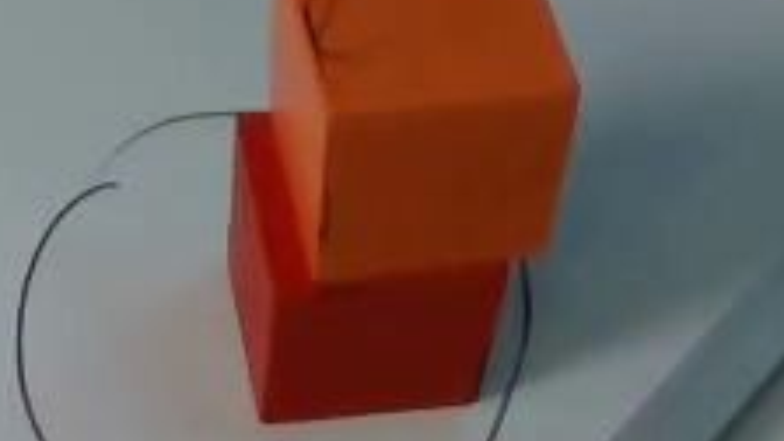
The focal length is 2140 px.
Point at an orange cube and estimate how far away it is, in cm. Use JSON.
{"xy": [418, 68], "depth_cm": 41.5}
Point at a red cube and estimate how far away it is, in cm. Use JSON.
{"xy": [390, 344], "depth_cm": 46.6}
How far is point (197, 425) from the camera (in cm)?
48.1
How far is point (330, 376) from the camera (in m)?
0.471
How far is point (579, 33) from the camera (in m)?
0.566
